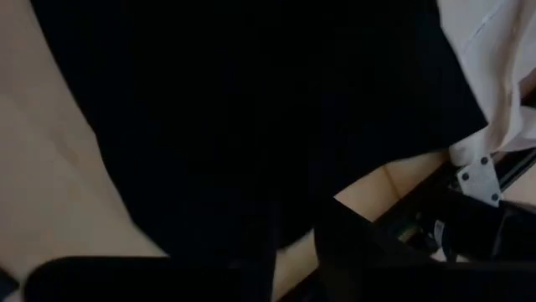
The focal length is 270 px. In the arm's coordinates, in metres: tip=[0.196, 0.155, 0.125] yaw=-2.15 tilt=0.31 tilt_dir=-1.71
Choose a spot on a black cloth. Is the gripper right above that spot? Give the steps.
Black cloth: at (228, 89)
Going straight down, the gripper lands at: (240, 141)
Error right in the picture ≈ -0.009 m
Error up in the picture ≈ 0.042 m
Picture right, in the arm's axes = (cos(yaw), sin(yaw)) = (cos(-2.15), sin(-2.15)) = (-0.547, -0.837)
Picture up, in the arm's axes = (-sin(yaw), cos(yaw)) = (0.837, -0.547)
Move = error right * picture right + error up * picture up = -0.009 * (-0.547, -0.837) + 0.042 * (0.837, -0.547) = (0.040, -0.015) m
Goal = tip + move = (0.196, 0.155) + (0.040, -0.015) = (0.236, 0.140) m
Length of the move = sqrt(0.040^2 + (-0.015)^2) = 0.043 m
Lined up (within 0.02 m)? 0.043 >= 0.02, so no
